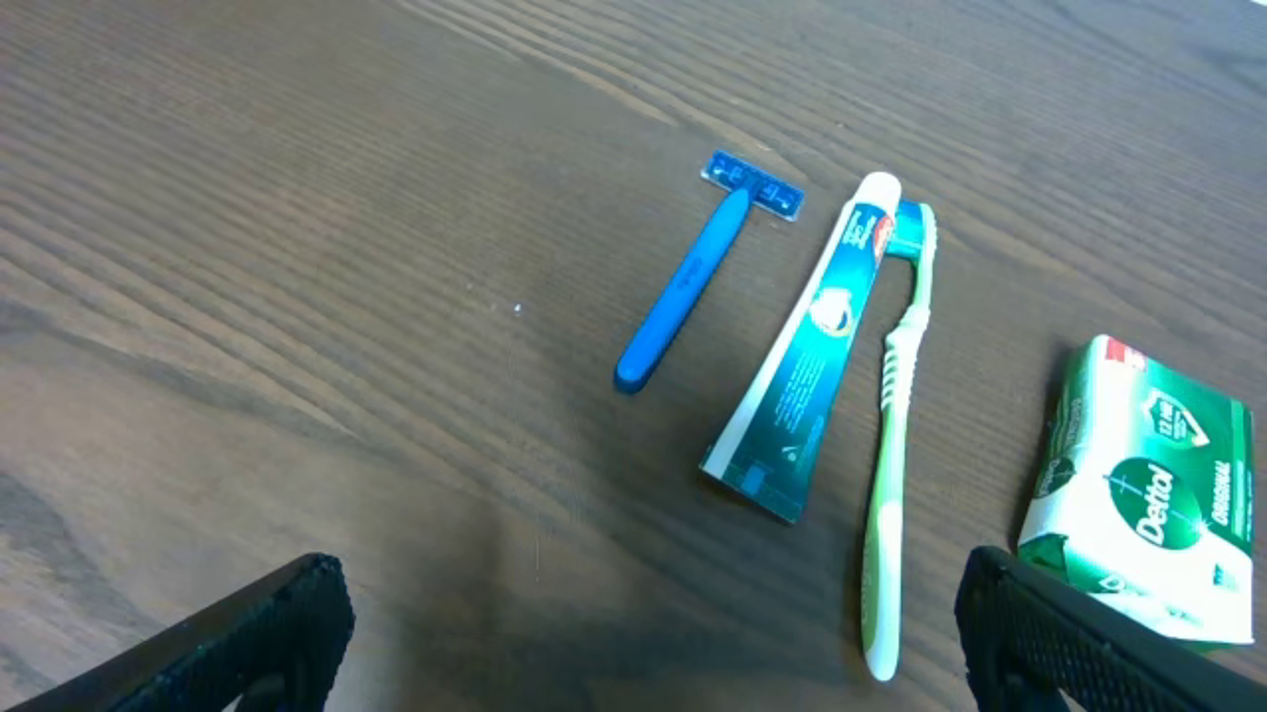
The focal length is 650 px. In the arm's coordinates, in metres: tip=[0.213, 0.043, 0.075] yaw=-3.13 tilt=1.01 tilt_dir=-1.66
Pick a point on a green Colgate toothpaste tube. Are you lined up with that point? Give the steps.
Green Colgate toothpaste tube: at (763, 455)
Going straight down, the gripper lands at: (577, 655)
Gap right in the image ~ 0.054 m
Gap up in the image ~ 0.056 m
Image right, in the arm's axes = (cos(yaw), sin(yaw)) = (cos(-3.13), sin(-3.13)) = (-1.000, -0.012)
Image up, in the arm's axes = (-sin(yaw), cos(yaw)) = (0.012, -1.000)
Move = gap right * image right + gap up * image up = 0.054 * (-1.000, -0.012) + 0.056 * (0.012, -1.000) = (-0.053, -0.057) m
New position = tip + move = (0.213, 0.043) + (-0.053, -0.057) = (0.160, -0.014) m
Length of the move = sqrt((-0.053)**2 + (-0.057)**2) = 0.078 m
Lined up (within 0.02 m)? 0.078 >= 0.02, so no
